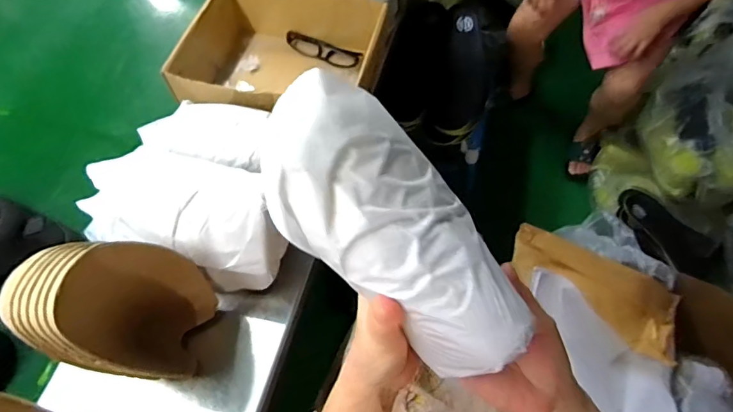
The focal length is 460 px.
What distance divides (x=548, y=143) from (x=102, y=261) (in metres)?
1.411

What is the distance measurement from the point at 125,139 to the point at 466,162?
2.263 feet

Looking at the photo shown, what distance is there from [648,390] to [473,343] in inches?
26.66

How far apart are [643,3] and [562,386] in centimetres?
107.0

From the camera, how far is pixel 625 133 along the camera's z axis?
4.393 ft

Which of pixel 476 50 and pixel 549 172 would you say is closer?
pixel 476 50

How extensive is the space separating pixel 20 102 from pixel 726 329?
1.272 meters

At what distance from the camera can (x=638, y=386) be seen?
0.769 m

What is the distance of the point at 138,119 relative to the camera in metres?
0.737

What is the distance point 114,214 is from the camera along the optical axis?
1.661 ft

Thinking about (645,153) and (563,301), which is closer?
(563,301)

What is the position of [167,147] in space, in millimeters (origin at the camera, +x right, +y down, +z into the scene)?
(-234, -69, 543)

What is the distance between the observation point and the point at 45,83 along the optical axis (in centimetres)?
77.7

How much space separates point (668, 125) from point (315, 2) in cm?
100.7

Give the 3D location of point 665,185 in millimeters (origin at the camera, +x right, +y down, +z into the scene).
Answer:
(786, -55, 1215)

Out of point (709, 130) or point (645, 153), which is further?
point (645, 153)

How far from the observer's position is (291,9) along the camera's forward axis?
731 millimetres

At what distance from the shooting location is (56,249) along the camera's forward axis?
38.3 cm

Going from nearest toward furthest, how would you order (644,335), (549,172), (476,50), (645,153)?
(644,335)
(476,50)
(645,153)
(549,172)

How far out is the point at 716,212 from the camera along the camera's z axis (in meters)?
1.206

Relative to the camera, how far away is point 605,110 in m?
1.250

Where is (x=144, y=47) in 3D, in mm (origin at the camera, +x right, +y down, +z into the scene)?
(-398, -284, 830)

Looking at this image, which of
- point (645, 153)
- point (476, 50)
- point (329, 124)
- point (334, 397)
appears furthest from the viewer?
point (645, 153)
